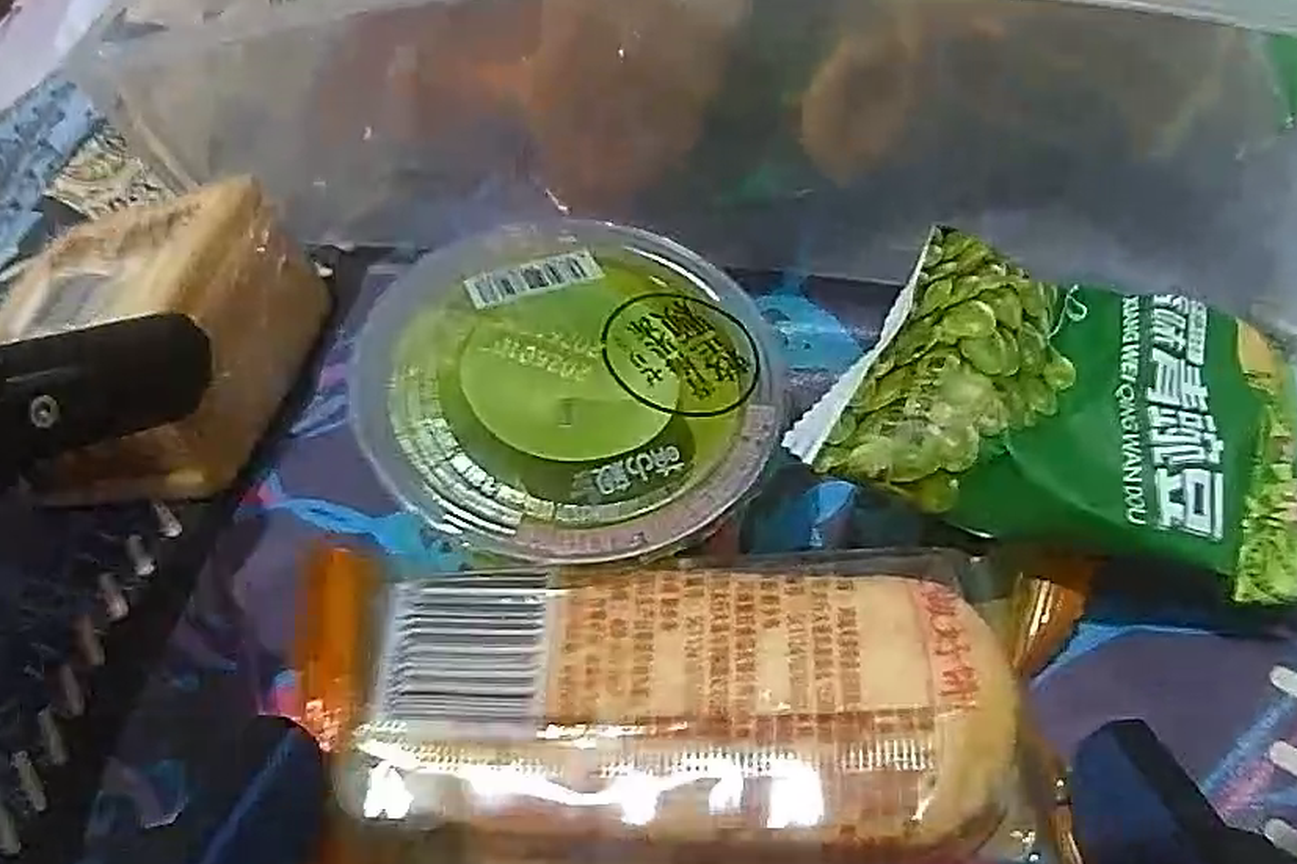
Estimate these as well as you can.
<question>To help someone find the green jelly cup, should I tell them to look right of the green packet at x=1021, y=408 in the image?</question>
<answer>No.</answer>
<question>Would pulling the green jelly cup toward the green packet at x=1021, y=408 mean dragging it to the left in the image?</question>
<answer>No.</answer>
